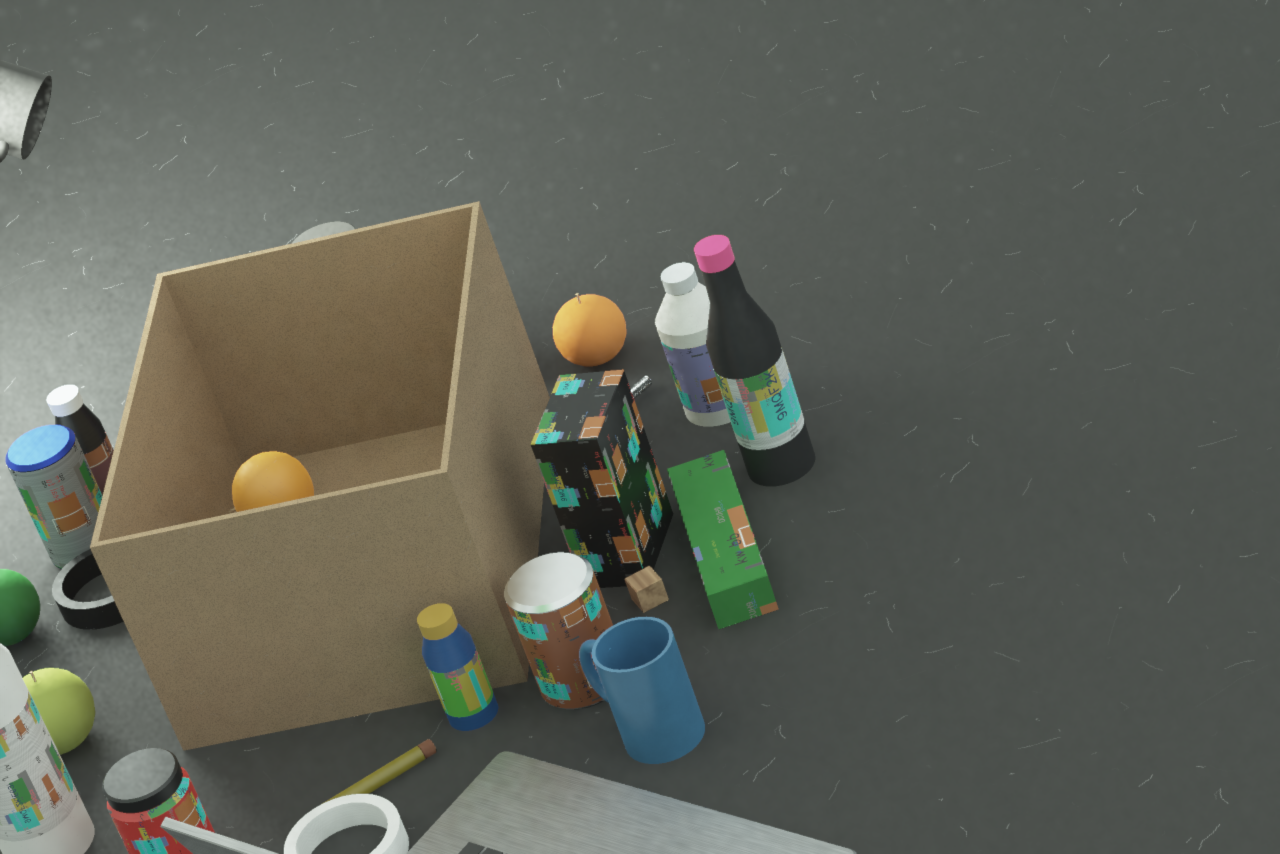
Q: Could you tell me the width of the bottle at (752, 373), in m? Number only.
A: 0.06
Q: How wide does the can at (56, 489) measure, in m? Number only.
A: 0.06
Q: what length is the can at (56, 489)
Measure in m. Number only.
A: 0.12
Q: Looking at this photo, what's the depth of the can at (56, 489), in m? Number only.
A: 3.29
